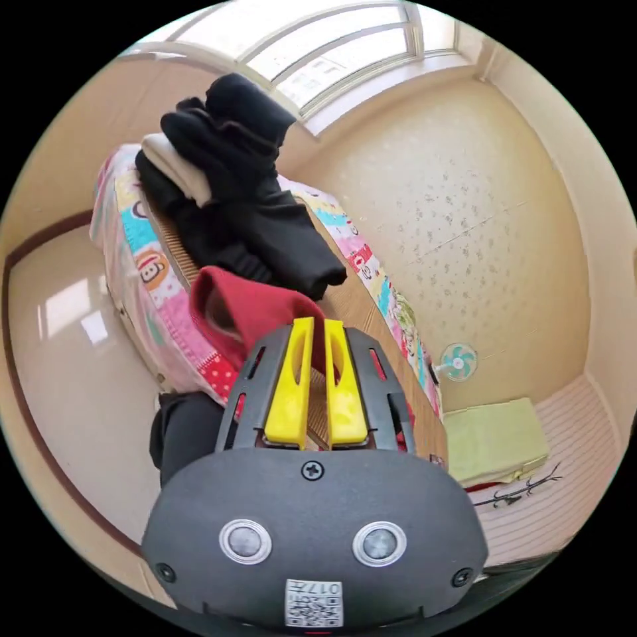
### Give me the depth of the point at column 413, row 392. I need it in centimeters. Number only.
100.2

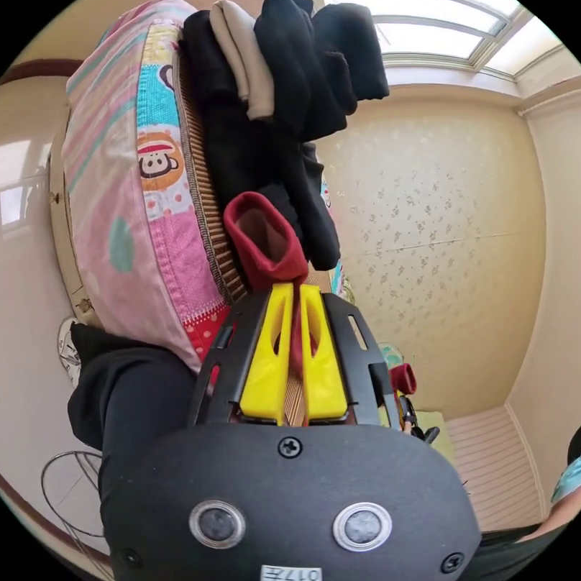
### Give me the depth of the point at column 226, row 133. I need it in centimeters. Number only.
23.6

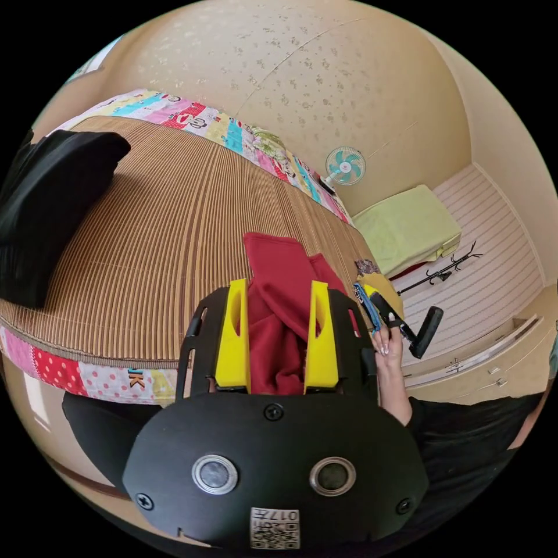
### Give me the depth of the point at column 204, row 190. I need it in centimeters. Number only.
37.7

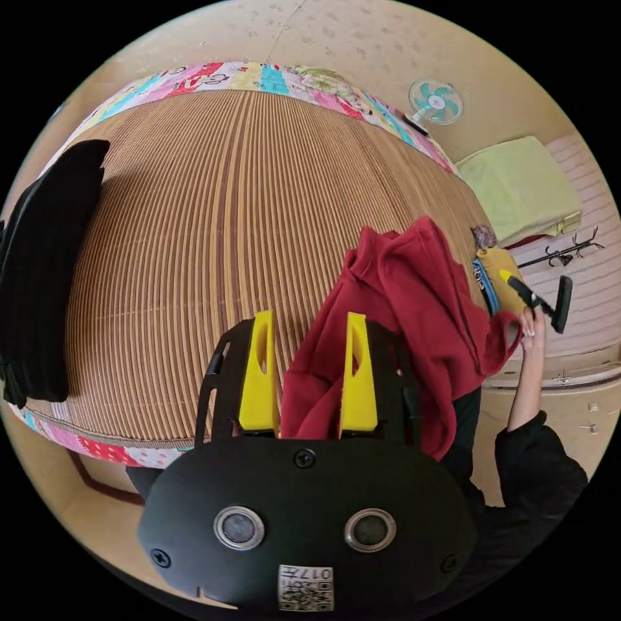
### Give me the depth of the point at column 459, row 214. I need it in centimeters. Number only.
50.5

